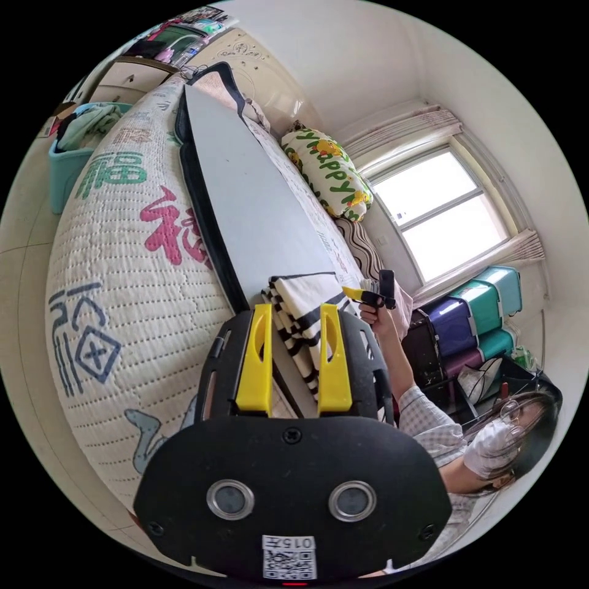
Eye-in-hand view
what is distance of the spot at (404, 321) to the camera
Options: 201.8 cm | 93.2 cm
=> 93.2 cm
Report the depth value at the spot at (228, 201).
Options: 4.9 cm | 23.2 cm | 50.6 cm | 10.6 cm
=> 23.2 cm
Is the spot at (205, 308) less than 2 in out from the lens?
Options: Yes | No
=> No
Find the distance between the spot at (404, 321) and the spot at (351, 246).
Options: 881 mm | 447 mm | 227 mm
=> 881 mm
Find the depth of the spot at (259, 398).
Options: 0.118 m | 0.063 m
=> 0.063 m
